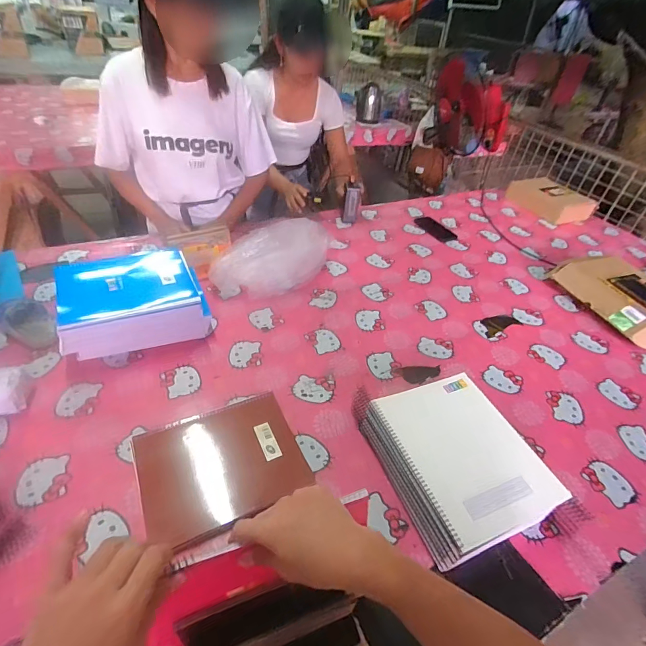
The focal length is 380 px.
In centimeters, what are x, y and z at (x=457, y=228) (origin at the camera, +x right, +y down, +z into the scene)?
(50.7, -35.6, 143.1)

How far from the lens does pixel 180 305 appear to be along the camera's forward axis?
806mm

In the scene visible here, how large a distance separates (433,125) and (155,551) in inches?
97.84

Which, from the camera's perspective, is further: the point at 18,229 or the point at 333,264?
the point at 18,229

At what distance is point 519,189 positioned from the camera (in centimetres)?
167.6

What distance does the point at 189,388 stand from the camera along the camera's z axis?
30.59 inches

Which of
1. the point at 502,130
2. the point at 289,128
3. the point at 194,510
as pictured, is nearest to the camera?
the point at 194,510

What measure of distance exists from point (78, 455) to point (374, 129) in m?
2.478

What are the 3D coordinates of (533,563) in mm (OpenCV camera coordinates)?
(324, 369, 589)

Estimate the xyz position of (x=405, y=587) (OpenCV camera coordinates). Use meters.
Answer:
(0.072, 0.231, 0.337)

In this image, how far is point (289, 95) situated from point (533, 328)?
3.870 ft

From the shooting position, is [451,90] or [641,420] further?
[451,90]

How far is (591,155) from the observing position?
161.5 centimetres

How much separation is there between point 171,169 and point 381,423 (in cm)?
93.3

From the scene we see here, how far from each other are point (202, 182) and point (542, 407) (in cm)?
109.1

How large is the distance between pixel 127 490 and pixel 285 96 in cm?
139.3

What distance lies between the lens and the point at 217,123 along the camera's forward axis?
3.768 ft

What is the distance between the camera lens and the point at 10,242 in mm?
2009

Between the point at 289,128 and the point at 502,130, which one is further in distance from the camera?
the point at 502,130

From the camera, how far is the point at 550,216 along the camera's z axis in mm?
1611

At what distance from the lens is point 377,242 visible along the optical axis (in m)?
1.307

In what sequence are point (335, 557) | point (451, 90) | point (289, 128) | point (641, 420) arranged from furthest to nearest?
1. point (451, 90)
2. point (289, 128)
3. point (641, 420)
4. point (335, 557)

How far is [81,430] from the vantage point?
69.1 cm
